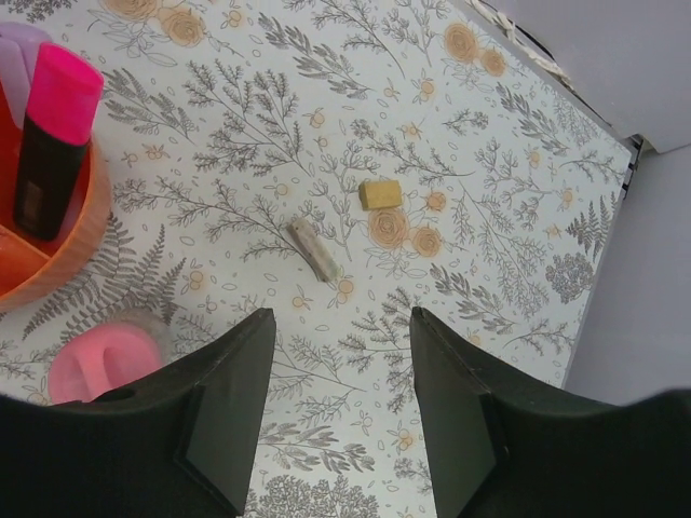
1. Camera view: the small yellow block left or right of the gripper?
right
2. Forward distance along the approach axis, fingertips to the small yellow block?
about 19.0 cm
